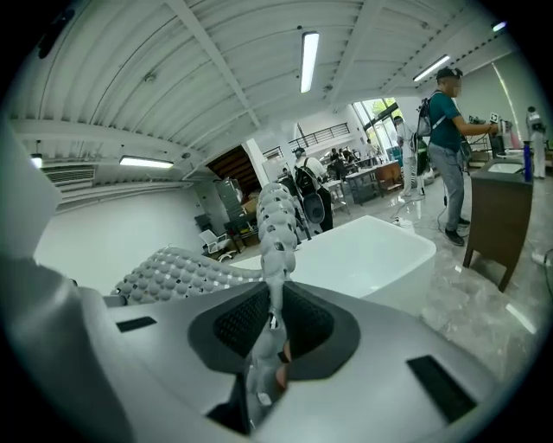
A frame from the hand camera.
less depth (the surface at [238, 111] vs the surface at [212, 216]):
surface at [238, 111]
3D distance between the surface at [271, 112] and the surface at [240, 256] (m):
3.44
distance from camera to the surface at [242, 218] (m):
2.95
proximity winner the surface at [202, 126] vs the surface at [192, 113]:
surface at [192, 113]
